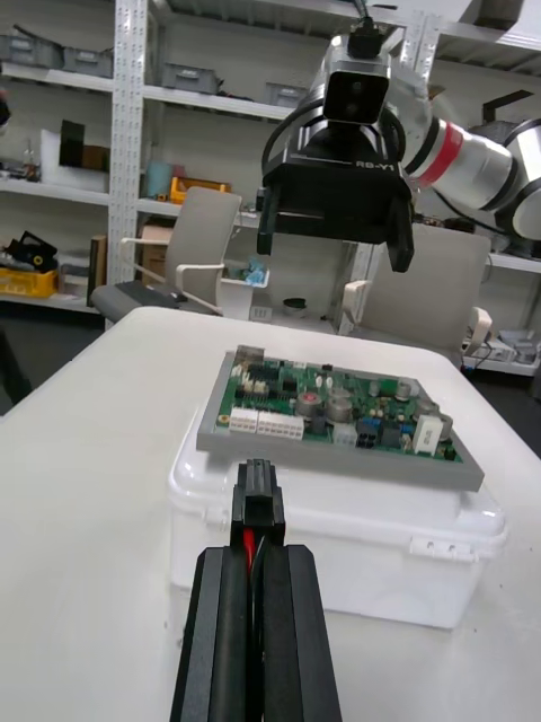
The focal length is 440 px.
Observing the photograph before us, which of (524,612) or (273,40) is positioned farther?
(273,40)

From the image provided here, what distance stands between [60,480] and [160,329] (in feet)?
1.709

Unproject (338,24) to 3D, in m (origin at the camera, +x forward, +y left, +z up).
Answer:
(2.381, -0.392, 1.827)

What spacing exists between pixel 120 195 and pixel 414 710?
283.3 cm

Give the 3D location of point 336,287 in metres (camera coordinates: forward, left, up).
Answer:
(3.015, -0.474, 0.492)

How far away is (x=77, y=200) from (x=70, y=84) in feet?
2.046

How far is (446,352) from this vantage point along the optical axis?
1.977 meters

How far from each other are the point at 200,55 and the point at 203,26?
0.155 m

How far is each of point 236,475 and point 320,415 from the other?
0.073 m

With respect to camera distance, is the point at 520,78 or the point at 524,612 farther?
the point at 520,78

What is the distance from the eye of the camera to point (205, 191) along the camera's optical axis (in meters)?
2.169

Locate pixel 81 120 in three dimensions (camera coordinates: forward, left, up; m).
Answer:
(2.762, 1.166, 1.511)

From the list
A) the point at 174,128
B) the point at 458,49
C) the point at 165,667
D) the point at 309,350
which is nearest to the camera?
the point at 165,667

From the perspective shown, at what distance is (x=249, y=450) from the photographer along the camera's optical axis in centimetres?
30.0

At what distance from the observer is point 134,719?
260mm

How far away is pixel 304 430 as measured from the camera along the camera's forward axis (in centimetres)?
31.5

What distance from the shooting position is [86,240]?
9.856 ft

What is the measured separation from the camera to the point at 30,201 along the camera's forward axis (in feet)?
9.606

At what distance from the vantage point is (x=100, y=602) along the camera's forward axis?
32.8 cm

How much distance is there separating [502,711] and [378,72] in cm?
44.3

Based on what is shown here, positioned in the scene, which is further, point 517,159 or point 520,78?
point 520,78

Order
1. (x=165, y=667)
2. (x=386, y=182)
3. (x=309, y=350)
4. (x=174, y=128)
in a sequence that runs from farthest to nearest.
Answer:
1. (x=174, y=128)
2. (x=309, y=350)
3. (x=386, y=182)
4. (x=165, y=667)

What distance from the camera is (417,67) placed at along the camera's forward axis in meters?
2.359
